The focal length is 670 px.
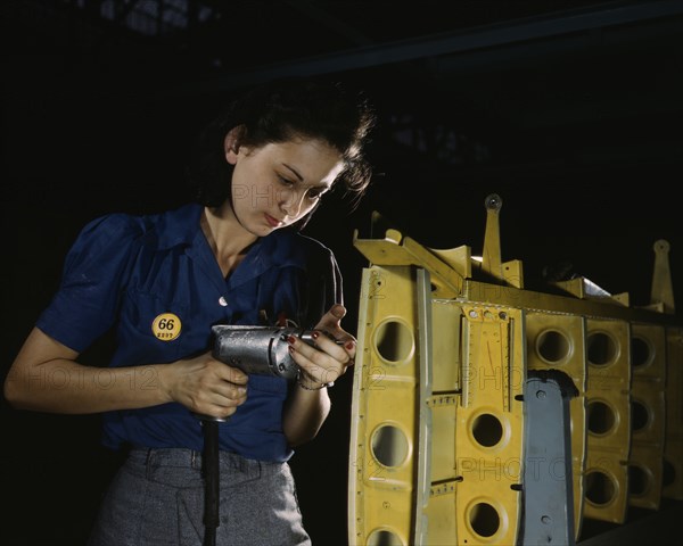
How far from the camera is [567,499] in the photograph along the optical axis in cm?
193

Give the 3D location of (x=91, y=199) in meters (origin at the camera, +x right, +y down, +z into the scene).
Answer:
(-1.44, -0.42, 3.87)

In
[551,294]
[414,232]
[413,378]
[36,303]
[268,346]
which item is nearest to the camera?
[268,346]

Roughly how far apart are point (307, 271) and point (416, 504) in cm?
69

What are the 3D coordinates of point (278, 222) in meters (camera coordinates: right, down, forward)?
(-0.15, -0.12, 1.56)

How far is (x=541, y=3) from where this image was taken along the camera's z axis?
2.83 meters

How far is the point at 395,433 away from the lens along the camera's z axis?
1.89 m

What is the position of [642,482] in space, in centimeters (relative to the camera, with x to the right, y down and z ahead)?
(152, 106, 340)

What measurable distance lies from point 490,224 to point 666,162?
3.61 m

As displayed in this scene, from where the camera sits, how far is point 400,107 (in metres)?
4.39

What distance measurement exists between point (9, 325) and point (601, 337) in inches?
128

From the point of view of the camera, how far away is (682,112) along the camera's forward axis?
161 inches

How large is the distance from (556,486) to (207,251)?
1.22 m

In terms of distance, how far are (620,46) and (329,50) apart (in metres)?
1.42

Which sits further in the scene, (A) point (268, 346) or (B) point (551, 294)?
(B) point (551, 294)

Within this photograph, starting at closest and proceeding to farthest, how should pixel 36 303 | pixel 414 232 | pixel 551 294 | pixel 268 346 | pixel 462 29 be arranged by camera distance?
pixel 268 346
pixel 551 294
pixel 462 29
pixel 36 303
pixel 414 232

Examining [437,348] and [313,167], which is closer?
[313,167]

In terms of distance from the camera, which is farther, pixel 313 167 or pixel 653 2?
pixel 653 2

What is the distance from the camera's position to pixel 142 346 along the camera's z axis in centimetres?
147

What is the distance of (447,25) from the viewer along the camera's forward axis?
3.07 meters

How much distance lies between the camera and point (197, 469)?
141 centimetres

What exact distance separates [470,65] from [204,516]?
2.93 meters

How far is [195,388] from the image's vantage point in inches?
53.2
